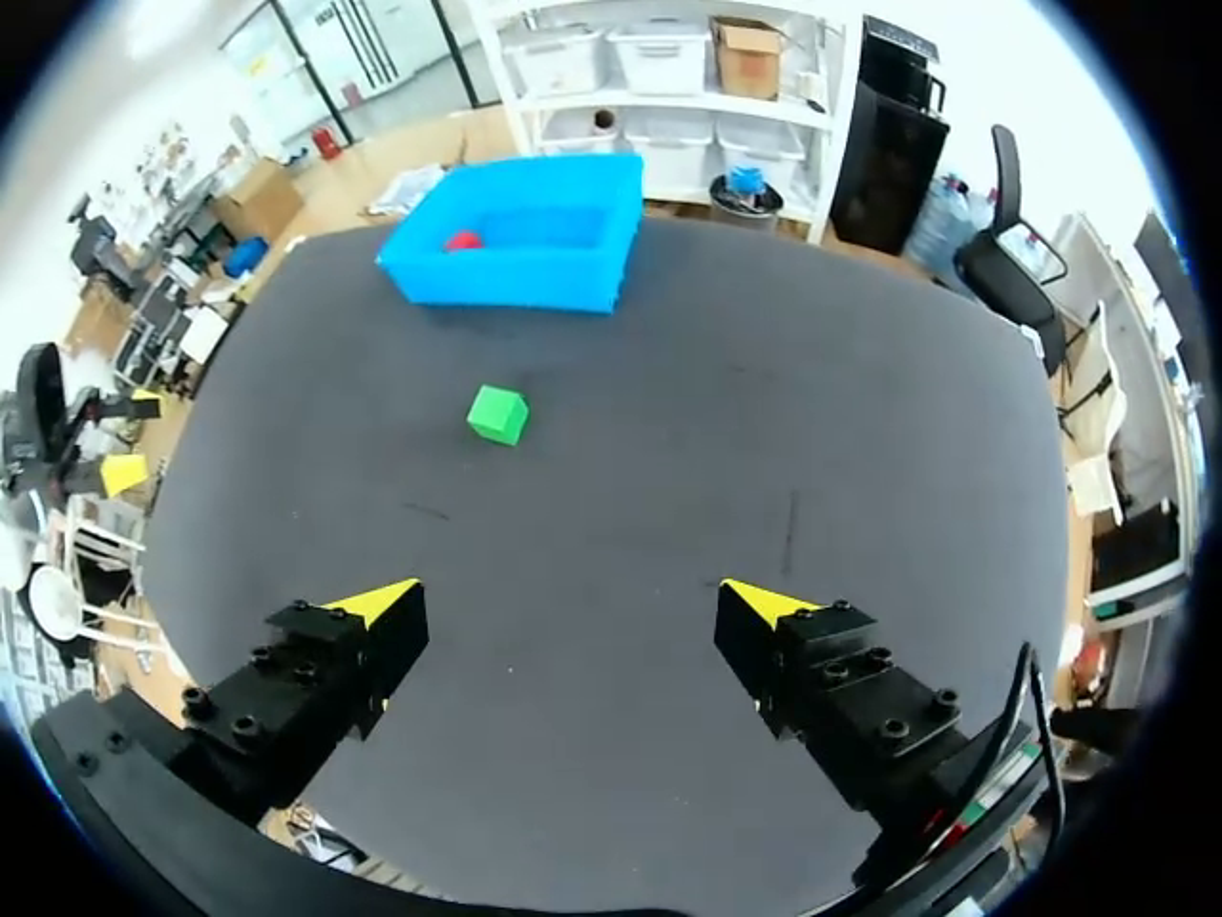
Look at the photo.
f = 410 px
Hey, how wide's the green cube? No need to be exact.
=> around 4 cm
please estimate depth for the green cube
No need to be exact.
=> around 27 cm
